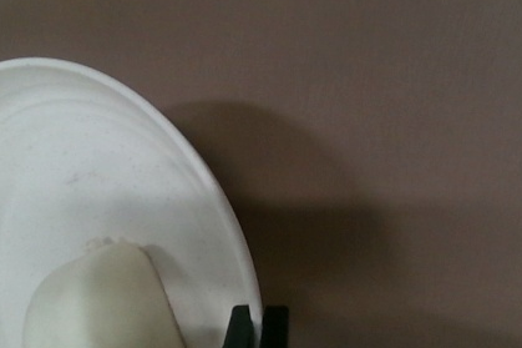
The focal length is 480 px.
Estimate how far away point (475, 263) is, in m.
0.179
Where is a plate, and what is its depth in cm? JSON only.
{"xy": [4, 181], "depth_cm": 21.4}
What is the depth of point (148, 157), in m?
0.196
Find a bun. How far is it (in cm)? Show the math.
Pixel: (96, 324)
Edge pixels: (23, 335), (170, 307)
Span in the image = √((170 − 23)² + (335 − 307)²) = 150 px
Actual span ≈ 5.7 cm
Distance = focal length × actual span ÷ span in the image = 480 × 5.7 ÷ 150 = 18.2 cm
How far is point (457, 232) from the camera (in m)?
0.181
